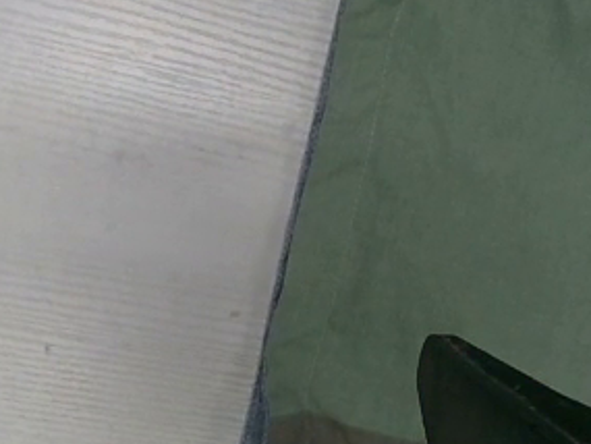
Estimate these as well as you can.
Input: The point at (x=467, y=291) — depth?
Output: Approx. 0.321 meters
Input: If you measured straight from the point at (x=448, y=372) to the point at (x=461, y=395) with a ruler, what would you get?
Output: Approx. 0.008 meters
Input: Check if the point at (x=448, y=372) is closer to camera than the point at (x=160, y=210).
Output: Yes
